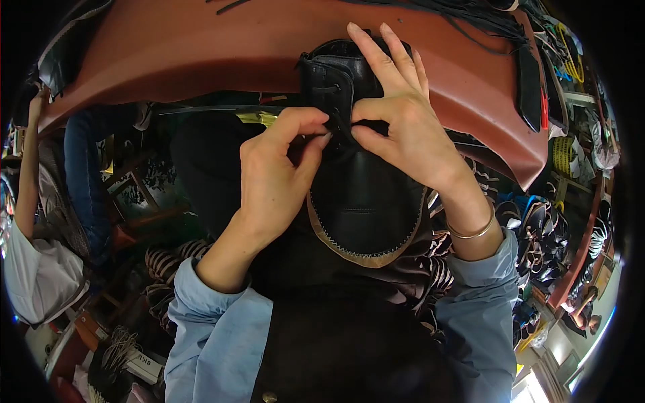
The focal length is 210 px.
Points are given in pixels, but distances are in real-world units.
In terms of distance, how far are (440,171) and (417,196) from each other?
10.3 centimetres

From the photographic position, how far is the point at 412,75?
132 millimetres

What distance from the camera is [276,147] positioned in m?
0.135

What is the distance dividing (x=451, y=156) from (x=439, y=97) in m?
0.125

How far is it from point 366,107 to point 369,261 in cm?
17.3

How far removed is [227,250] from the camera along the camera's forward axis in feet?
0.614

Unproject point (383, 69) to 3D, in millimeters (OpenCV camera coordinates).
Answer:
(56, -113, 127)

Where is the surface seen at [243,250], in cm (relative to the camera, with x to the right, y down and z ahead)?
(-6.2, 3.5, 18.0)

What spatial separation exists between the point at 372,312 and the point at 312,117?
0.269 meters

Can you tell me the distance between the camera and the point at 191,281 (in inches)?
8.02

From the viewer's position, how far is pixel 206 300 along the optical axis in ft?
0.651

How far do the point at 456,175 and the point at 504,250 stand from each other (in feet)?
0.396

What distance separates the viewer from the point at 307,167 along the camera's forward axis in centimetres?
16.7

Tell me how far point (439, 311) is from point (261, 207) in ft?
0.858

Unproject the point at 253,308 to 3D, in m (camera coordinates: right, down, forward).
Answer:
(-0.060, 0.098, 0.189)

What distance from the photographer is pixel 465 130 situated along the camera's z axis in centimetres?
28.3

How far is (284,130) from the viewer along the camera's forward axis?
0.443 ft

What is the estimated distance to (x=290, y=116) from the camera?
13.5cm
